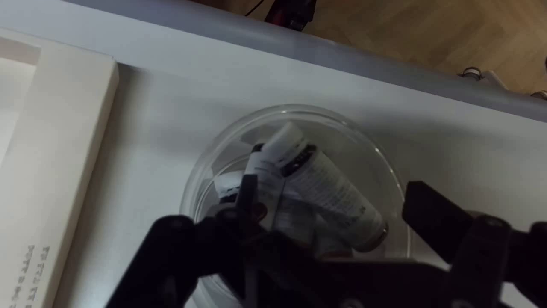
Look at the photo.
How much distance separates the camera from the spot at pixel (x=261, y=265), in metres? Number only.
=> 0.090
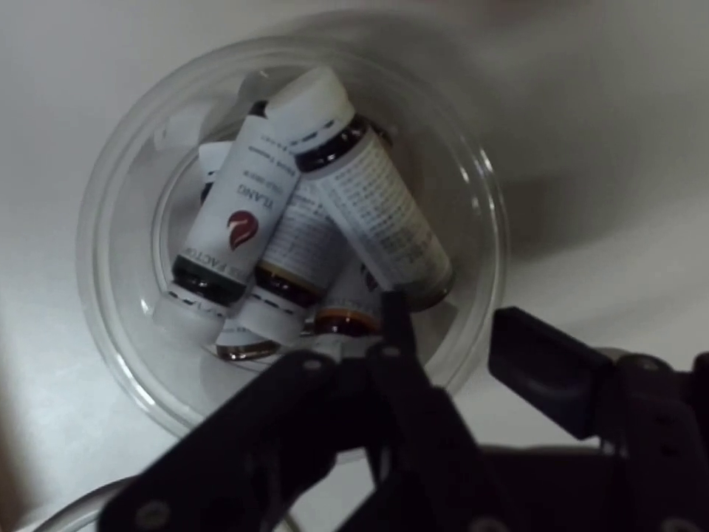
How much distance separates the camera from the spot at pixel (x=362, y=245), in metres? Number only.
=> 0.162
